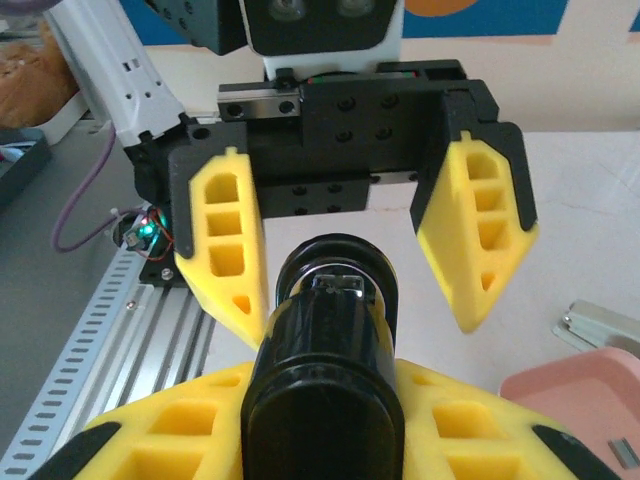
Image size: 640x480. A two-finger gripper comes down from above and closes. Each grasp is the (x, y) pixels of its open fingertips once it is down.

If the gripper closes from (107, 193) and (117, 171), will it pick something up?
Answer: No

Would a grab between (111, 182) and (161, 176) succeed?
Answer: No

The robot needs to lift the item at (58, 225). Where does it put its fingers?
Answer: [[53, 205], [111, 194]]

